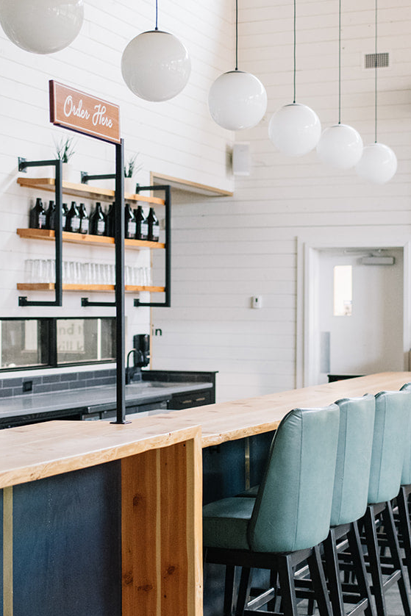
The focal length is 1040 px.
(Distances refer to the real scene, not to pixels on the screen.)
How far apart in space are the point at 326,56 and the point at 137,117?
2192mm

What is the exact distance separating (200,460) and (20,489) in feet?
2.01

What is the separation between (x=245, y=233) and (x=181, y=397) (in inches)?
107

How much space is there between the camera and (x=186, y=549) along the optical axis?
3.16 metres

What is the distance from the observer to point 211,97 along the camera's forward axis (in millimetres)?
4765

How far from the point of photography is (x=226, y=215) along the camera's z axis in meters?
9.43

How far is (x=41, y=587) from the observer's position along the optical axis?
112 inches

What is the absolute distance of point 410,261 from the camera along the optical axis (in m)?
8.72

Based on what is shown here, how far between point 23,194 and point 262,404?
2.50 m

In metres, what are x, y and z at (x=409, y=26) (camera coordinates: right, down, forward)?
(1.71, -2.35, 8.73)

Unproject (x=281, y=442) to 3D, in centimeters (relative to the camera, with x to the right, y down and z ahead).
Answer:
(23, 41, 318)

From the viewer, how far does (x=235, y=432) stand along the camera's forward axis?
3.47 meters

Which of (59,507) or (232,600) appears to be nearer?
(59,507)

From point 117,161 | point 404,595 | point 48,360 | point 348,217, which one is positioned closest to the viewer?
point 117,161

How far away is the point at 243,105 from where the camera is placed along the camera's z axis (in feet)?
15.3

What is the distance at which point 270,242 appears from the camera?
9.26m

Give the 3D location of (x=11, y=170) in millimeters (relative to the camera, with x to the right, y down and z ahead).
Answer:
(-1136, -802, 6176)

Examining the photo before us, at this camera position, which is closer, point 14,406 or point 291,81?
point 14,406

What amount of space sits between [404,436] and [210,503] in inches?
35.5

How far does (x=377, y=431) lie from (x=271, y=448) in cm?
100

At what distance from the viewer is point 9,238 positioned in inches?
242

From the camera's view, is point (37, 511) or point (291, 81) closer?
point (37, 511)

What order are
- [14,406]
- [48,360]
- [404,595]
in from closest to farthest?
[404,595] < [14,406] < [48,360]
